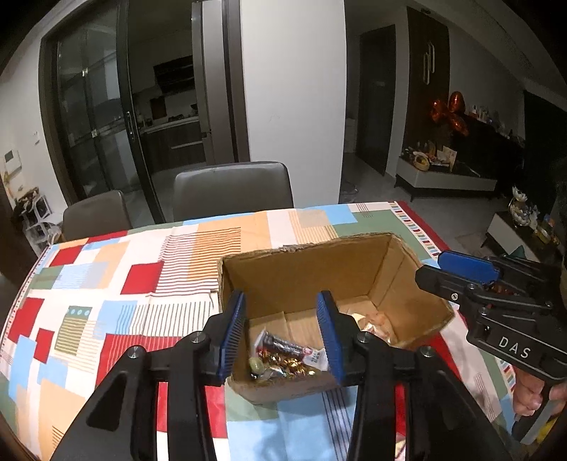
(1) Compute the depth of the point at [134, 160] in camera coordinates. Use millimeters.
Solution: The camera is 1173 millimeters from the point at [134, 160].
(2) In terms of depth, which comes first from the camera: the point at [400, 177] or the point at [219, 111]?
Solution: That's the point at [219, 111].
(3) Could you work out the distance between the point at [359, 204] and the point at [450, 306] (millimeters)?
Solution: About 481 millimeters apart.
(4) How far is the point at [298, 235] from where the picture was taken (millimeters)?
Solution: Roughly 521 millimeters.
